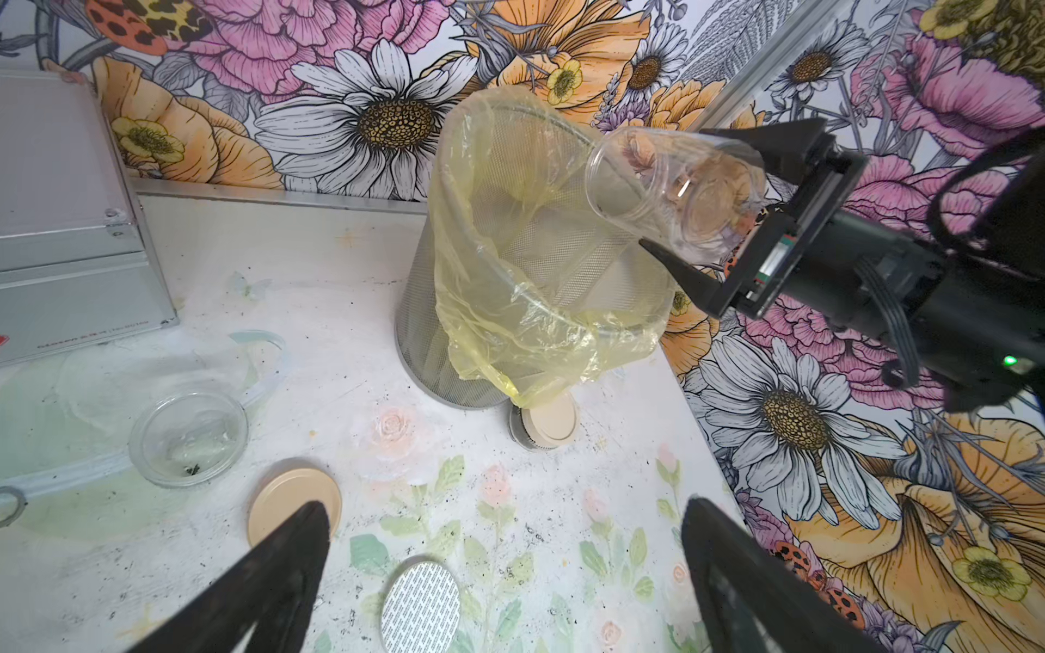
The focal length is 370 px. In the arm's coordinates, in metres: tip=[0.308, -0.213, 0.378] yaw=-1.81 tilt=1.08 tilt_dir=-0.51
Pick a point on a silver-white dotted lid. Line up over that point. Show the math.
Silver-white dotted lid: pixel (422, 604)
Where the gripper would land: (351, 546)
Gap right in the image ≈ 0.078 m
Gap up in the image ≈ -0.048 m
Image right, in the arm's axes = (cos(yaw), sin(yaw)) = (cos(-1.81), sin(-1.81)) = (-0.237, -0.972)
Image up, in the arm's axes = (-sin(yaw), cos(yaw)) = (0.972, -0.237)
Move = gap right · image right + gap up · image up = 0.078 · (-0.237, -0.972) + (-0.048) · (0.972, -0.237) = (-0.065, -0.064) m
Target = tip + move = (0.308, -0.213) + (-0.065, -0.064) = (0.243, -0.277) m
Distance to move = √((-0.065)² + (-0.064)²) = 0.091 m
Lined up to begin with (within 0.02 m)? 0.091 ≥ 0.02, so no
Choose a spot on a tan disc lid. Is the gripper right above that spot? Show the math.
Tan disc lid: pixel (549, 420)
Where the gripper would land: (351, 546)
Gap right in the image ≈ 0.203 m
Gap up in the image ≈ 0.130 m
Image right, in the arm's axes = (cos(yaw), sin(yaw)) = (cos(-1.81), sin(-1.81)) = (-0.237, -0.972)
Image up, in the arm's axes = (-sin(yaw), cos(yaw)) = (0.972, -0.237)
Move = gap right · image right + gap up · image up = 0.203 · (-0.237, -0.972) + 0.130 · (0.972, -0.237) = (0.078, -0.228) m
Target = tip + move = (0.308, -0.213) + (0.078, -0.228) = (0.386, -0.441) m
Distance to move = √(0.078² + (-0.228)²) = 0.241 m
Lined up (within 0.02 m)? 0.241 ≥ 0.02, so no
